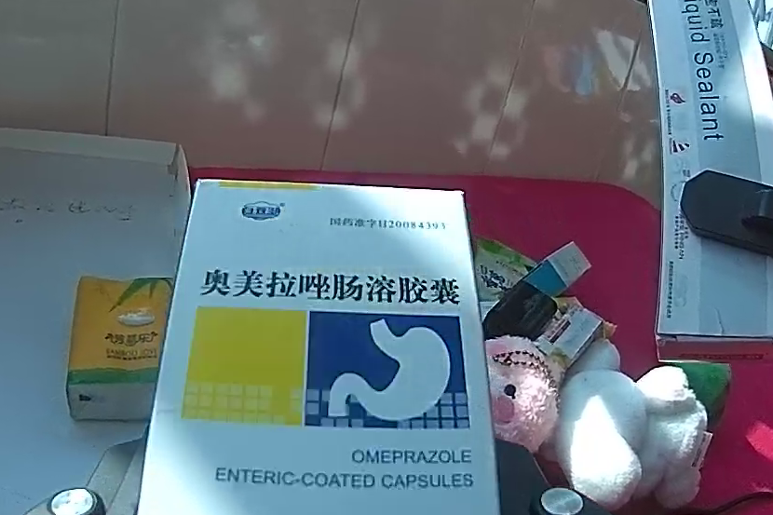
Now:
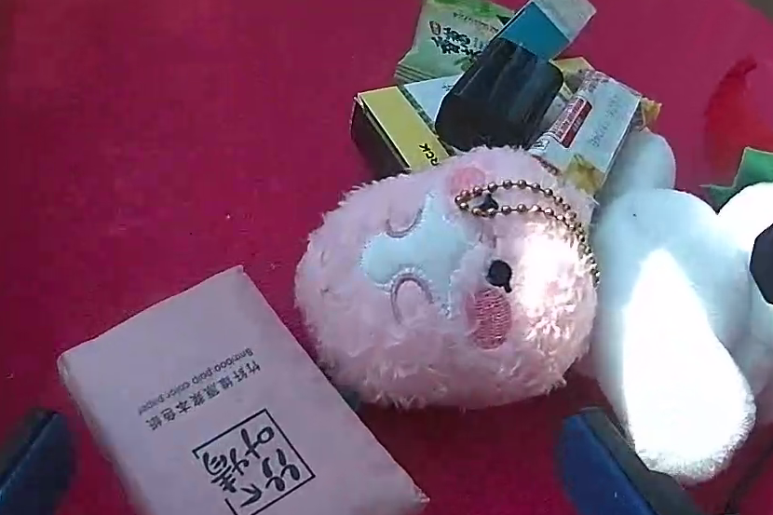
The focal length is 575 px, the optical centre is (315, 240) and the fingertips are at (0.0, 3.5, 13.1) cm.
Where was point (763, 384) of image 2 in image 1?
[658, 477]
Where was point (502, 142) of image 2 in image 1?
[518, 335]
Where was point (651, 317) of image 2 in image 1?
[587, 426]
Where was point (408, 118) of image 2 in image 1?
[473, 309]
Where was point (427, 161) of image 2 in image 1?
[481, 335]
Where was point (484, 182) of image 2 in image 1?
[506, 350]
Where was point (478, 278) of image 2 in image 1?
[499, 391]
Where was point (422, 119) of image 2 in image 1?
[478, 316]
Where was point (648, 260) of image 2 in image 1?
[589, 400]
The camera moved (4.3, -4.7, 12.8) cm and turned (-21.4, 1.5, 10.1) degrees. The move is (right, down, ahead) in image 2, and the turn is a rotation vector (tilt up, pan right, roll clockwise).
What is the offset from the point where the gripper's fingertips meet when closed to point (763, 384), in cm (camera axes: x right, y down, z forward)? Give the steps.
In image 1: (658, 477)
Lens distortion: too large to triangulate
Estimated depth ≈ 12.1 cm
Right of the camera ≈ 12.6 cm
Down from the camera ≈ 4.0 cm
From the fingertips = (right, down, depth) - fingertips = (12.6, 4.0, 12.1) - (0.0, 3.5, 13.1) = (12.6, 0.5, -1.0) cm
Between the fingers? no
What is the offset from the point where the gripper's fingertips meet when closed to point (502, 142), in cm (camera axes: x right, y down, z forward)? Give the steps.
In image 1: (518, 335)
Lens distortion: too large to triangulate
Estimated depth ≈ 16.7 cm
Right of the camera ≈ 5.7 cm
Down from the camera ≈ -3.0 cm
From the fingertips = (right, down, depth) - fingertips = (5.7, -3.0, 16.7) - (0.0, 3.5, 13.1) = (5.7, -6.5, 3.6) cm
Between the fingers? no
